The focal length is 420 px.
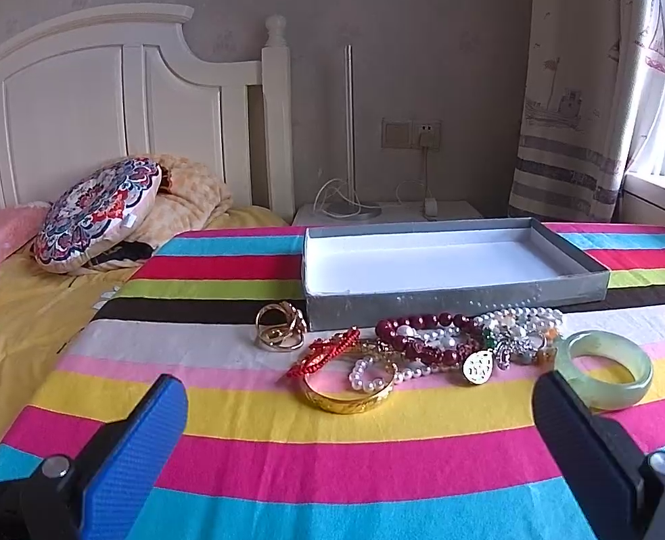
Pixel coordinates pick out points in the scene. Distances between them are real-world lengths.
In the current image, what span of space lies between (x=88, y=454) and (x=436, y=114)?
3.983 feet

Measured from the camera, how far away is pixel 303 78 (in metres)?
1.10

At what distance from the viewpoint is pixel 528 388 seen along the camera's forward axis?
257mm

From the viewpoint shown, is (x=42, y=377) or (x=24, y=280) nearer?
(x=42, y=377)

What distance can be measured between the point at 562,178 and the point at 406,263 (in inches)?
24.83

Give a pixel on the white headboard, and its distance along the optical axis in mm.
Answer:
[90, 120], 1116 mm

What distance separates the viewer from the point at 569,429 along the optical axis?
0.08m

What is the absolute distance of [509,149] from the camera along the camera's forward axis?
3.798 ft

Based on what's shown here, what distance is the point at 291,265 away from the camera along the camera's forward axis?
46.5 centimetres

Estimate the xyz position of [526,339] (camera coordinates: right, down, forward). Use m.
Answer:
(0.146, 0.054, 0.290)

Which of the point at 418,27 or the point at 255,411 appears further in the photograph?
the point at 418,27

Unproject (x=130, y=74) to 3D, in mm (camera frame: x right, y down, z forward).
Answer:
(-623, -584, 1061)

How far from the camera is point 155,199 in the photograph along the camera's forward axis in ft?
3.18

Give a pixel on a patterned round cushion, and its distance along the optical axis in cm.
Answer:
(98, 212), 80.2 cm

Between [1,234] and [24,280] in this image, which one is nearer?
[24,280]

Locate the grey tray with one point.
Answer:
[456,292]

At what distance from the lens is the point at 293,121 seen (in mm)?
1143

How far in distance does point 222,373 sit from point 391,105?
3.352 ft

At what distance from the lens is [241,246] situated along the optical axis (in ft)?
1.72

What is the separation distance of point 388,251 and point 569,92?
2.248 ft
